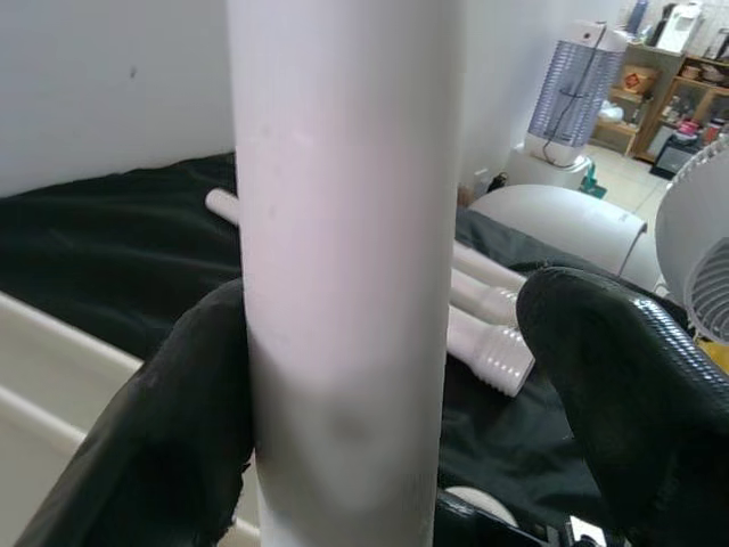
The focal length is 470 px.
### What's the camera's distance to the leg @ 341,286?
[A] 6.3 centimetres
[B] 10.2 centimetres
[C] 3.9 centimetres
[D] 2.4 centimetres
A

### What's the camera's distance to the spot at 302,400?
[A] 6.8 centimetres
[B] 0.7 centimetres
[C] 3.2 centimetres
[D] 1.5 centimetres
A

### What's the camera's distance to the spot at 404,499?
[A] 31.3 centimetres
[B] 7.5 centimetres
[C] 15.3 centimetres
B

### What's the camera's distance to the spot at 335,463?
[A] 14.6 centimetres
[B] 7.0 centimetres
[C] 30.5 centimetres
B

